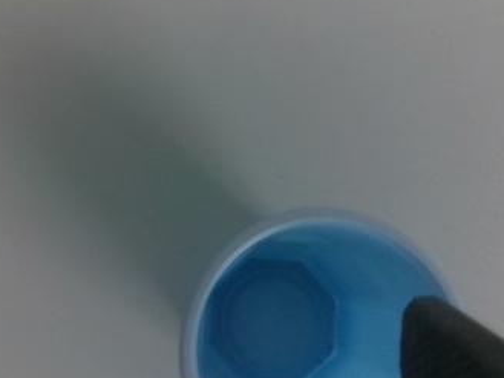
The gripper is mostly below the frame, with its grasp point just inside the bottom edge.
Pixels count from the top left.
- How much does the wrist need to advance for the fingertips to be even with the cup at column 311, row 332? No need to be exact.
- ~0.11 m
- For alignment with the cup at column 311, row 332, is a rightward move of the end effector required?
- yes
